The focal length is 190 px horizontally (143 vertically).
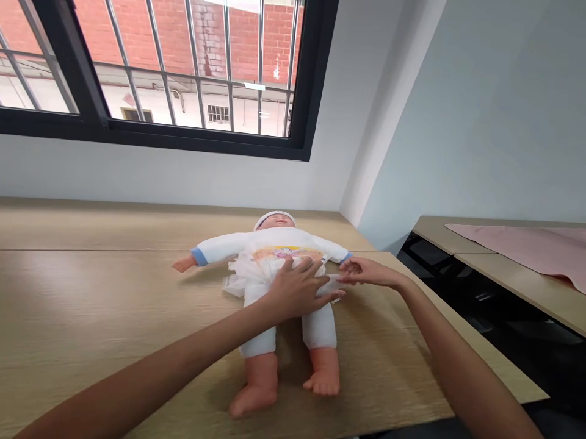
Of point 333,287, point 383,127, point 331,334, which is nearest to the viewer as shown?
point 331,334

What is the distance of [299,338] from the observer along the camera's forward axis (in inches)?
12.46

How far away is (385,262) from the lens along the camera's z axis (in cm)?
56.0

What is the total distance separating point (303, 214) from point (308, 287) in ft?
2.022

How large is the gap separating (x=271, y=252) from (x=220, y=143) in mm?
736

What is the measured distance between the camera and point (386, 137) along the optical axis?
59.4cm

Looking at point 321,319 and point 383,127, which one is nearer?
point 321,319

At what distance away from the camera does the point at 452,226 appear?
36.55 inches

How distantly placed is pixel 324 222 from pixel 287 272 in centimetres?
51.9

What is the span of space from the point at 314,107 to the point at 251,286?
75.6 cm

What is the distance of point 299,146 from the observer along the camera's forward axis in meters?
0.755

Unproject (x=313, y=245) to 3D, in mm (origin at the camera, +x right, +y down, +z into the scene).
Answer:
(48, 78, 439)

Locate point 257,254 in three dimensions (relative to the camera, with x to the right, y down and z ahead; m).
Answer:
(-0.068, 0.092, 0.382)

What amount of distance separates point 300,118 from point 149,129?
22.51 inches

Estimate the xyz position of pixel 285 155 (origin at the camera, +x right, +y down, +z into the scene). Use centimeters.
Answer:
(-3.1, -35.7, 81.4)

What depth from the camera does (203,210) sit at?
33.67 inches

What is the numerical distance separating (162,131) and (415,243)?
1.364 meters

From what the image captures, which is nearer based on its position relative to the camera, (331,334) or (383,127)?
(331,334)

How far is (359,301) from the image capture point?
39.6 centimetres

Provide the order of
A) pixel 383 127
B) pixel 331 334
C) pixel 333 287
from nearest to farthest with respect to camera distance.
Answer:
pixel 331 334 < pixel 333 287 < pixel 383 127

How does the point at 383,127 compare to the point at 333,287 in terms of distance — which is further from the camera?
the point at 383,127

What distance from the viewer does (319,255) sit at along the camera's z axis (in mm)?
412

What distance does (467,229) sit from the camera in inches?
36.00
